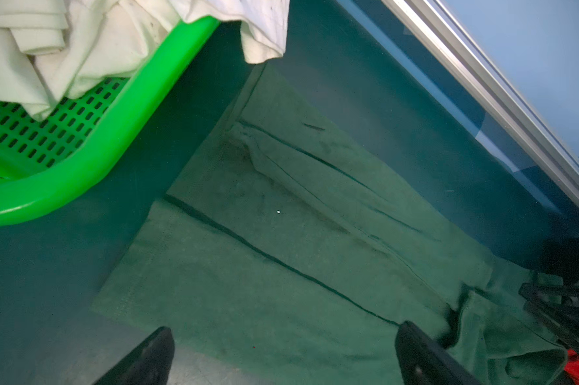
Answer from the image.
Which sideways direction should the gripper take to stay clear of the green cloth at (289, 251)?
left

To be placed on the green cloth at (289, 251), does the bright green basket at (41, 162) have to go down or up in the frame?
down

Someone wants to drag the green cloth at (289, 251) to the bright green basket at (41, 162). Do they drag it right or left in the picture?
left

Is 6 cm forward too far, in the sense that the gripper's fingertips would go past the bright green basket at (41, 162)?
nope

